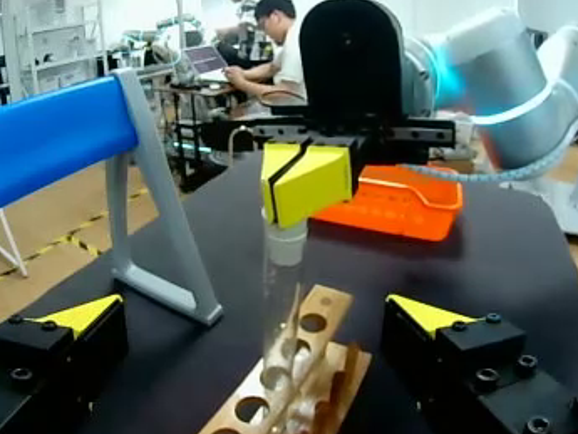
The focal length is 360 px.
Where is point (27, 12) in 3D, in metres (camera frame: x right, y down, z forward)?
(-3.169, -2.423, 2.922)

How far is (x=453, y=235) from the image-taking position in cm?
52.0

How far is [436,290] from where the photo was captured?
42.0cm

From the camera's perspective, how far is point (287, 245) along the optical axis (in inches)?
6.37

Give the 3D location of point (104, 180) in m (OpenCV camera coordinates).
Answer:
(-1.484, -0.270, 2.594)

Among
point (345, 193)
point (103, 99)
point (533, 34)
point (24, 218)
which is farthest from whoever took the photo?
point (533, 34)

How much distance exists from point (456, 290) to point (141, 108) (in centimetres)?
41.7

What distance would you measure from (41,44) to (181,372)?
4.75 meters

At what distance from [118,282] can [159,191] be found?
0.629 feet

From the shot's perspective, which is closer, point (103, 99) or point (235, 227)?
point (103, 99)

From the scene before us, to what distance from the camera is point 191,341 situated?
35.9cm

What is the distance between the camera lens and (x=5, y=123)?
0.19 m

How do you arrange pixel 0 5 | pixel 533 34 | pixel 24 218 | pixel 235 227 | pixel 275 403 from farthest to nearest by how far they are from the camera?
pixel 533 34 → pixel 0 5 → pixel 24 218 → pixel 235 227 → pixel 275 403

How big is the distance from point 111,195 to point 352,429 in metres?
0.34

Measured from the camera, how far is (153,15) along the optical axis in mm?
4850

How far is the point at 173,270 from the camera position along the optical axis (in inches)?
18.19

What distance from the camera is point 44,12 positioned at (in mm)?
3162

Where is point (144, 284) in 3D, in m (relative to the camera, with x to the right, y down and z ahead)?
(-0.176, 0.087, 0.413)

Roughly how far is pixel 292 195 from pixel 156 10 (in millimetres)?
6198

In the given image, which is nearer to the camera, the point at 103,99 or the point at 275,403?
the point at 275,403

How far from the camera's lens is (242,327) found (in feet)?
1.24

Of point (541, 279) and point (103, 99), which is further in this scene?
point (541, 279)

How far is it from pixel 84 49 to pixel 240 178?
464.2 cm
